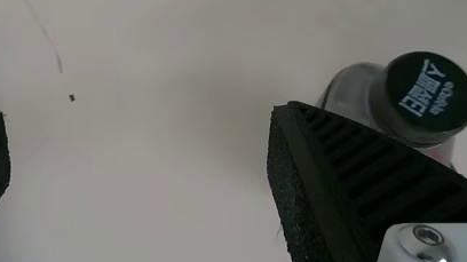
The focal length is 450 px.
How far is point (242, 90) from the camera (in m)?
0.367
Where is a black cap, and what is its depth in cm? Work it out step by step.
Pixel: (424, 94)
Edges: (388, 66), (455, 133)
Size in the image = √((455 - 388)² + (133 - 66)²) = 95 px
Physical size ≈ 3.6 cm
Depth = focal length · physical size / size in the image = 450 · 3.6 / 95 = 17.1 cm
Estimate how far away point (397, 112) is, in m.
0.180
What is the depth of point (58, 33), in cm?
39.8
